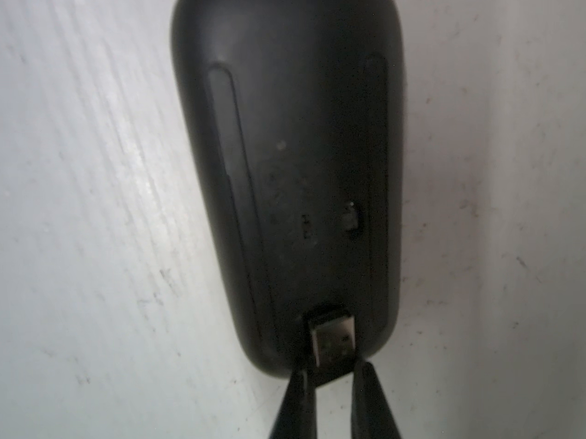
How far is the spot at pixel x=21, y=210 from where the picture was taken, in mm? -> around 95 mm
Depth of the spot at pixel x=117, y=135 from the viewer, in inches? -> around 3.6 in
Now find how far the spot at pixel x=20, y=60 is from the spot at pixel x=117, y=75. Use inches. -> around 0.8 in
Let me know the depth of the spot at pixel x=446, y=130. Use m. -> around 0.098 m
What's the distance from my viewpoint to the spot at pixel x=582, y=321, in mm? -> around 142 mm
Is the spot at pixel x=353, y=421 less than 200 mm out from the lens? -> yes
